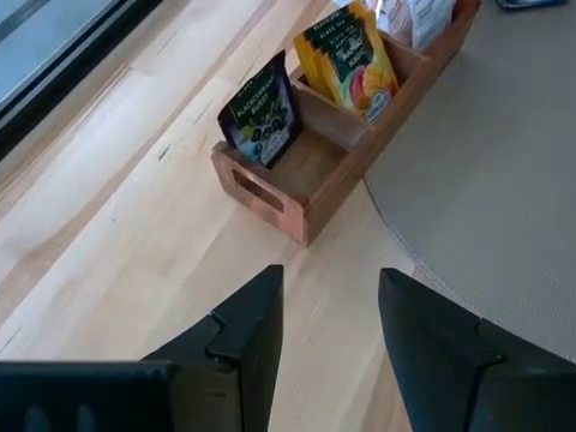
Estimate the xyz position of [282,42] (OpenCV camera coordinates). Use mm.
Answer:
(-5, -160, 360)

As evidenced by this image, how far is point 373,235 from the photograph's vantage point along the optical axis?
281 millimetres

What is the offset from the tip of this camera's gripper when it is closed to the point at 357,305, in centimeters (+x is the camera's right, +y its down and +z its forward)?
(3.2, 4.0, 15.2)

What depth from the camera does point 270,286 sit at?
0.09 meters

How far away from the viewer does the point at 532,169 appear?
0.30 meters

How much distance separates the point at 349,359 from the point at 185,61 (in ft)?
0.93

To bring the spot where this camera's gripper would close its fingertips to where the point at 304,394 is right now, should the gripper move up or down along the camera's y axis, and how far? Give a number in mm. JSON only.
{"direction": "down", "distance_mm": 90}

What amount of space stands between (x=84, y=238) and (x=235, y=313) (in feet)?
0.82

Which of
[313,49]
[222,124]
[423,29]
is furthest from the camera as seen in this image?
[423,29]

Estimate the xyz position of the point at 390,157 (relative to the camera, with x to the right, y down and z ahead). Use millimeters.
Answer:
(82, -46, 308)

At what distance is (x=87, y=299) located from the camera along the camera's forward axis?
0.27m

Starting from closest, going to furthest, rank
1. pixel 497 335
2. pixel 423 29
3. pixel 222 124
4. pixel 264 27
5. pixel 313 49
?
pixel 497 335
pixel 222 124
pixel 313 49
pixel 423 29
pixel 264 27

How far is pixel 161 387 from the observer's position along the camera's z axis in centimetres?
3.5

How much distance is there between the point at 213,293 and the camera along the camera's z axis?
10.48 inches

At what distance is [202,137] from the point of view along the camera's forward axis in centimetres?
31.9

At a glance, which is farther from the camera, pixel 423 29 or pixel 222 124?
pixel 423 29

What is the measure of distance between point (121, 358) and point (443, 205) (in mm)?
248

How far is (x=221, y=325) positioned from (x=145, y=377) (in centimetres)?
3.6

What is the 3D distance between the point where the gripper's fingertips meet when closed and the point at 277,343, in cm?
2.5

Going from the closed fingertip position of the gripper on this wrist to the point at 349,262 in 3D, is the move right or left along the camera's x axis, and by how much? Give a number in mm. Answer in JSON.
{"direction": "right", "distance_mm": 29}

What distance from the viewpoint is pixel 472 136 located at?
12.41 inches

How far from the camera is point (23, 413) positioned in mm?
36

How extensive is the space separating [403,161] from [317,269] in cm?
11.4

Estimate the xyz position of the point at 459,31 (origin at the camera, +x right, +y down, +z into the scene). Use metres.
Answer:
(0.135, -0.145, 0.301)

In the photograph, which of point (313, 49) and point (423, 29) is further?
point (423, 29)

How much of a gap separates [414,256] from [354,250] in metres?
0.04

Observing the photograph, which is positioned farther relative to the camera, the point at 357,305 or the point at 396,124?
the point at 396,124
